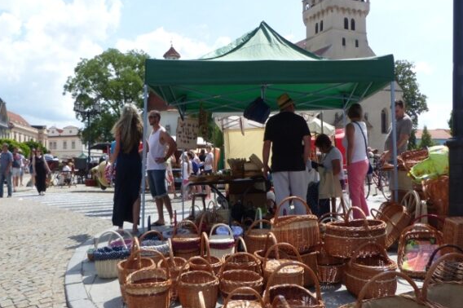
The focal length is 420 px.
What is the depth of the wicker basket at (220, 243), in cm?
408.6
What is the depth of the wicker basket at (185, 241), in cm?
408.2
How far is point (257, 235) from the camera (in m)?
4.285
